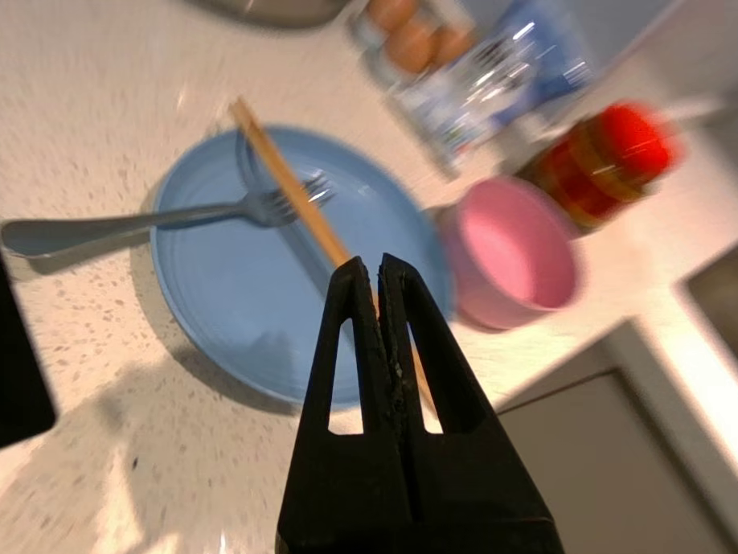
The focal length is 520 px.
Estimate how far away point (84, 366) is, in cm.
26.9
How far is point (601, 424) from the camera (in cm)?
57.4
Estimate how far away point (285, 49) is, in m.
0.465
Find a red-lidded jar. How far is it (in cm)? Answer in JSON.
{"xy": [603, 162], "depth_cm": 41.2}
